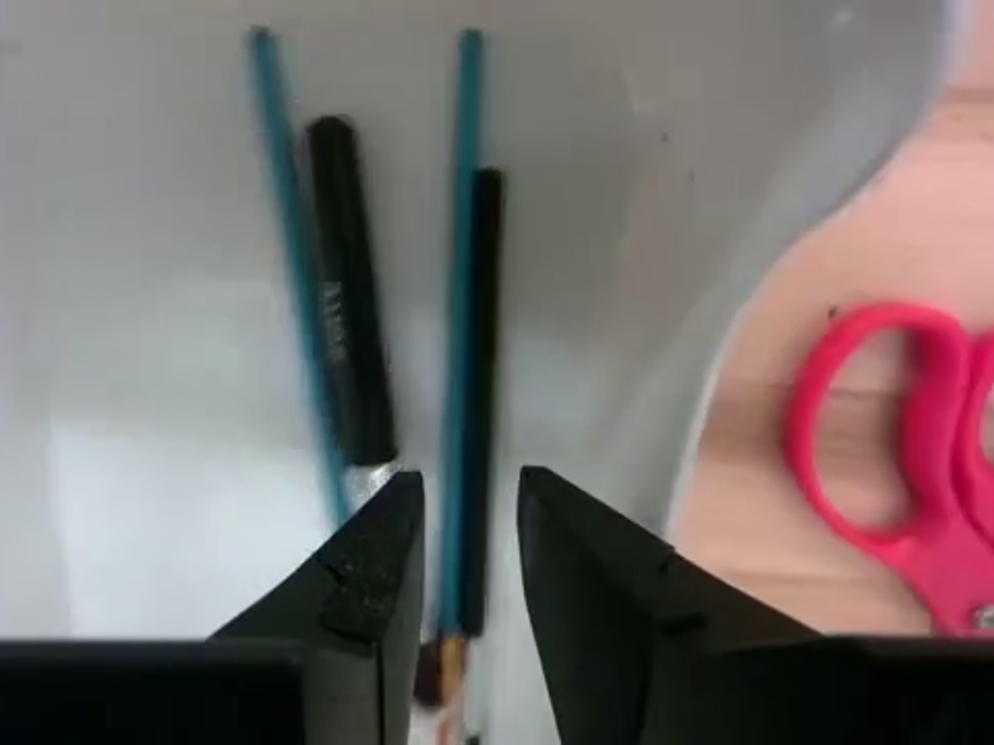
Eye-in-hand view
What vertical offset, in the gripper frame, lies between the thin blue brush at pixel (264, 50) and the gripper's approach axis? Up 7.1 cm.
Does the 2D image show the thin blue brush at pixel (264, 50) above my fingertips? Yes.
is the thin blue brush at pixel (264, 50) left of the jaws Yes.
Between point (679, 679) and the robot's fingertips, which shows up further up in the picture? The robot's fingertips.
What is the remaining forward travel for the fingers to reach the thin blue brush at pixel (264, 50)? Roughly 4.3 cm.
